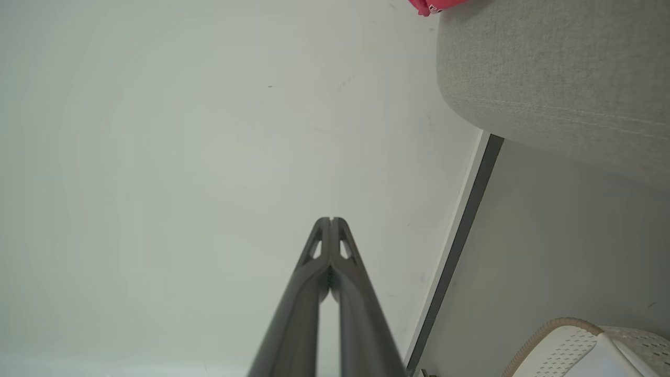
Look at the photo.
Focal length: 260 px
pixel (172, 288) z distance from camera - 79.2 centimeters
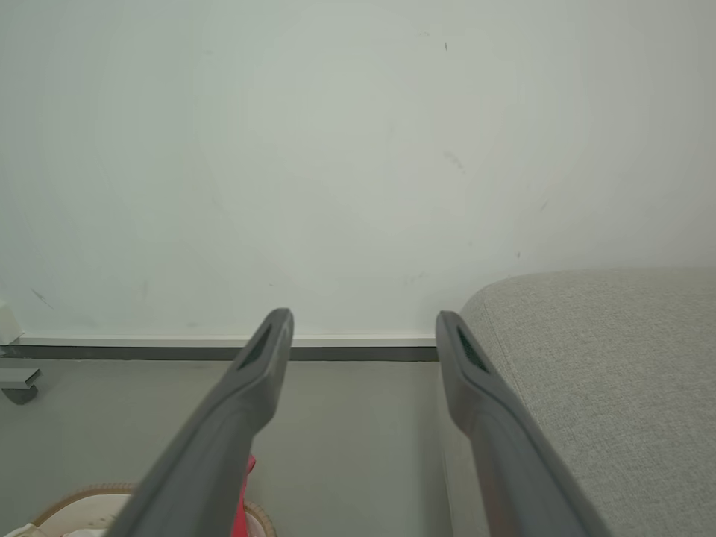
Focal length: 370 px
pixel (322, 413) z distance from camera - 69.1 centimeters
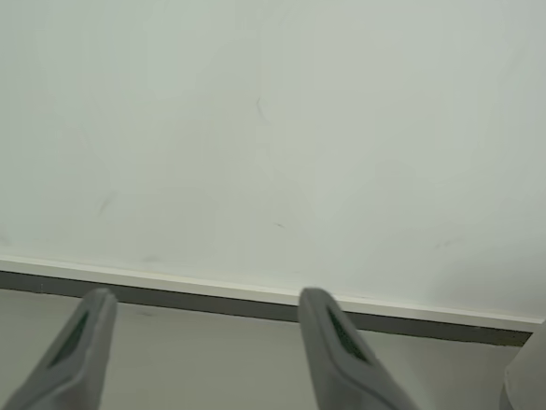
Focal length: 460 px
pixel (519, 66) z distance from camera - 69.1 centimeters
